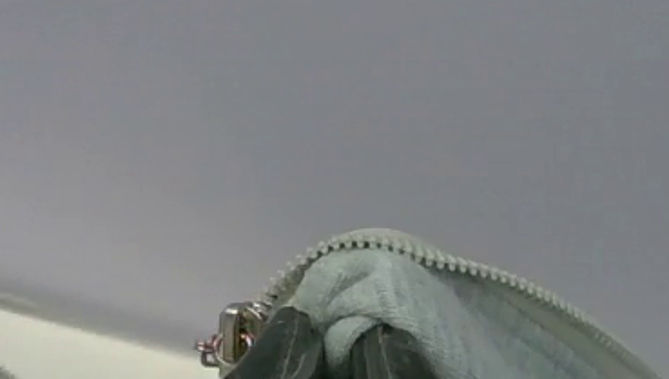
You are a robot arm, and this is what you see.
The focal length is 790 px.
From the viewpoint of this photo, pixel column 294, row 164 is 19.0 inches away.
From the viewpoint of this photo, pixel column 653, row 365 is 19.3 inches away.
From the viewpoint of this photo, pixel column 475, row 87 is 15.5 inches away.
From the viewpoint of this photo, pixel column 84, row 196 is 23.5 inches away.
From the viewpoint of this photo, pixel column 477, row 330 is 5.5 inches away.
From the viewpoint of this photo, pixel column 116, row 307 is 27.6 inches away.
